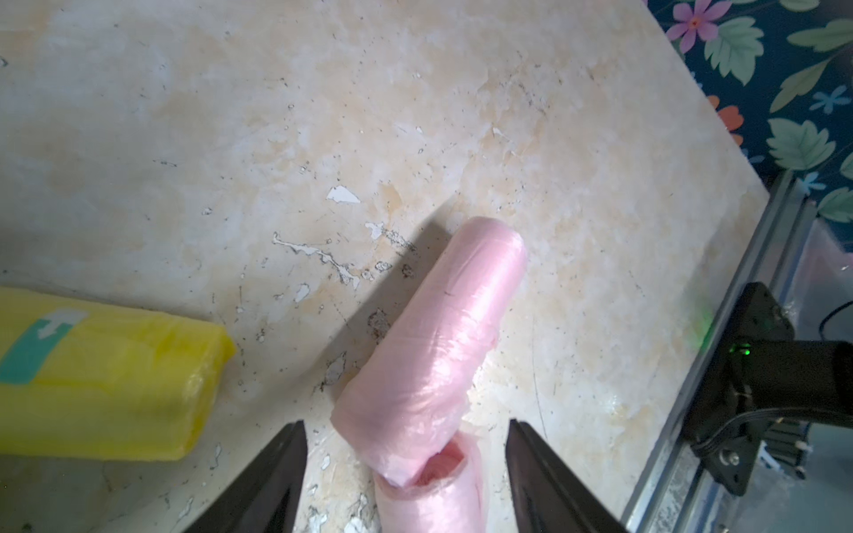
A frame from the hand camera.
Does the pale pink roll near [401, 407] fit in 8 cm of space side to side?
yes
Let me know the length of the pale pink roll near [401, 407]. Use cm.
13.5 cm
